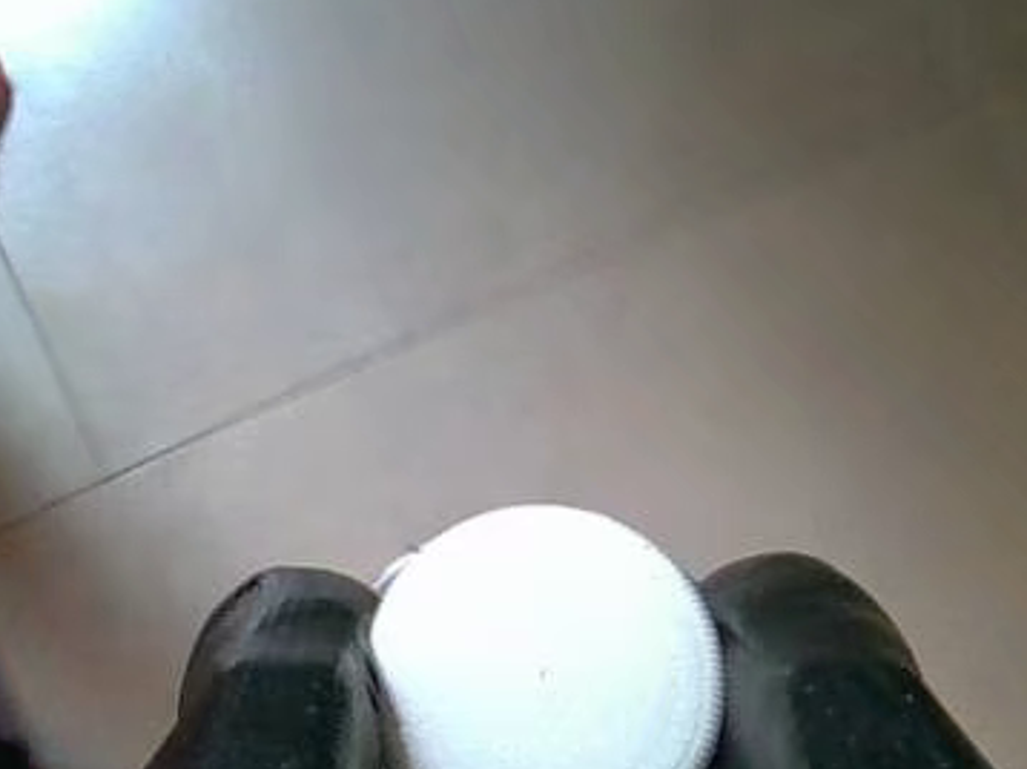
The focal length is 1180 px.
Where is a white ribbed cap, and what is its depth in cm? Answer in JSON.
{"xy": [546, 658], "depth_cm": 8.9}
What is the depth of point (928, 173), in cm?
77.5
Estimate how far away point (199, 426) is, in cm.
67.2
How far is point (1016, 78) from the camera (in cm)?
78.9
